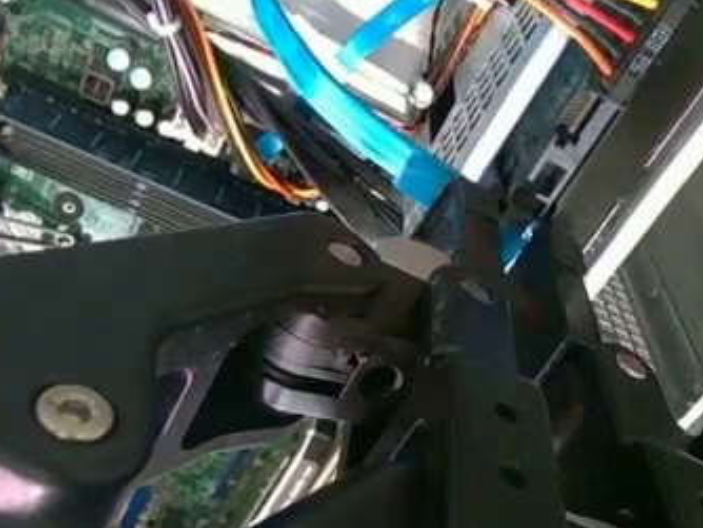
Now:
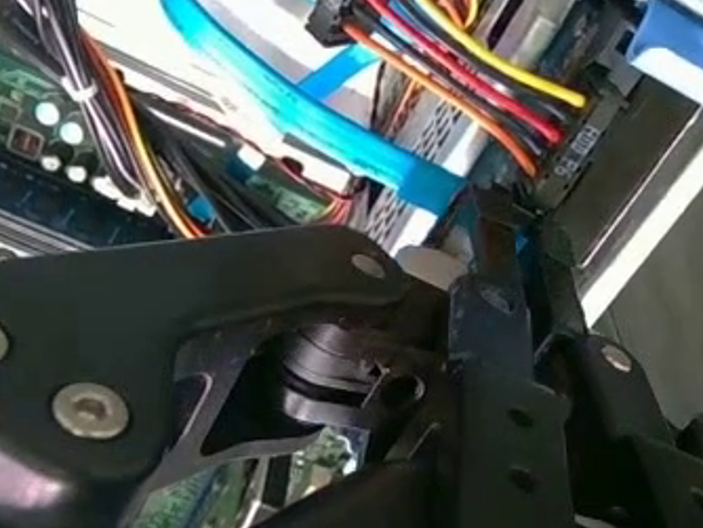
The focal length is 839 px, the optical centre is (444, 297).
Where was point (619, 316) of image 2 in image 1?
[656, 243]
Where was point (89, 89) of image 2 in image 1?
[173, 25]
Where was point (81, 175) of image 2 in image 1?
[147, 119]
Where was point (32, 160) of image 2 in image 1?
[102, 105]
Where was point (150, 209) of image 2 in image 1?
[215, 148]
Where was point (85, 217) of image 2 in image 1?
[152, 158]
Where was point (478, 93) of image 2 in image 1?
out of view
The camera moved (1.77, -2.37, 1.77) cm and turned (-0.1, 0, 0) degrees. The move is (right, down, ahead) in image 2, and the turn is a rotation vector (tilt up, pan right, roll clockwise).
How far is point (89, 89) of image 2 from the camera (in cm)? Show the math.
Same point in image 1: (173, 25)
Lens distortion: small
Corrected for the turn = (173, 25) rotated by (0.1, 0, 0) degrees = (173, 23)
Disparity in x = 173 − 89 = 84 px
Pixels from centre = 173 − 444 = -271 px
Depth = (focal length × move right − pixels from centre × move ahead) ÷ disparity = (839 × 1.77 − (-271) × 1.77) ÷ 84 = (1485.03 − (-479.67)) ÷ 84 = 1964.7 ÷ 84 = 23.4 cm
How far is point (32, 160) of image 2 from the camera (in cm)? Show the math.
Same point in image 1: (102, 105)
Lens distortion: small
Corrected for the turn = (102, 105) rotated by (0.1, 0, 0) degrees = (102, 103)
Disparity in x = 102 − 32 = 70 px
Pixels from centre = 102 − 444 = -342 px
Depth = (focal length × move right − pixels from centre × move ahead) ÷ disparity = (839 × 1.77 − (-342) × 1.77) ÷ 70 = (1485.03 − (-605.34)) ÷ 70 = 2090.37 ÷ 70 = 29.9 cm
